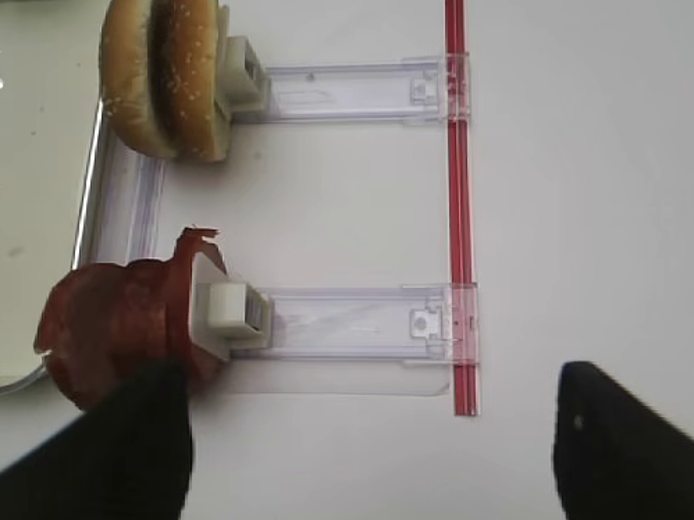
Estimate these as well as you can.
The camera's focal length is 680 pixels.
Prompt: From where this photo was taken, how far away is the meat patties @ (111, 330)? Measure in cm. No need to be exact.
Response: 28

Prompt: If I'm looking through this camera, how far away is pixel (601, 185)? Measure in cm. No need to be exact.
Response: 33

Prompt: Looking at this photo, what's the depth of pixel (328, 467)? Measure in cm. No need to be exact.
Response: 31

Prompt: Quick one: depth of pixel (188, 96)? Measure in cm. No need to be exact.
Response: 30

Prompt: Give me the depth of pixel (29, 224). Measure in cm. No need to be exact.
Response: 36

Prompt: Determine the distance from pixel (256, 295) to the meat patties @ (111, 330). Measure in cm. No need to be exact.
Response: 6

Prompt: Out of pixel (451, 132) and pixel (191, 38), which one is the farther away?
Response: pixel (451, 132)

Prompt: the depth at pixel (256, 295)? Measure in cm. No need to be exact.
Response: 31

